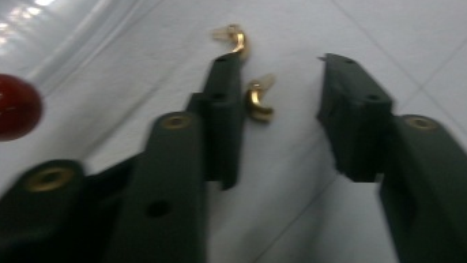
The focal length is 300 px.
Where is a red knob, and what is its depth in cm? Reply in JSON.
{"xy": [6, 106], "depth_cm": 7.1}
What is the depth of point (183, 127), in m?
0.07
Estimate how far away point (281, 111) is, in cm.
10.9
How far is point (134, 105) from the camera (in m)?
0.11
